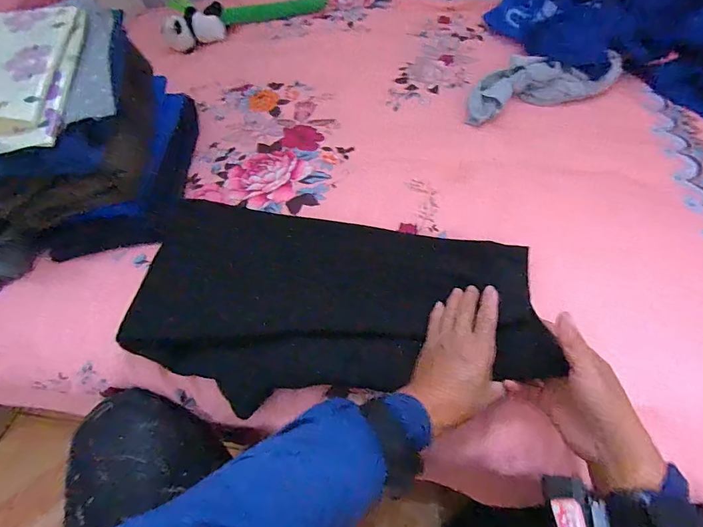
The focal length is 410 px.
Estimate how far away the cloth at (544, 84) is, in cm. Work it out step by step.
Opposite edges: (467, 99), (622, 61)
True size ≈ 27.6 cm
Size in the image = √((622 - 467)² + (99 - 61)²) = 160 px
Depth = focal length · true size / size in the image = 410 · 27.6 / 160 = 70.7 cm
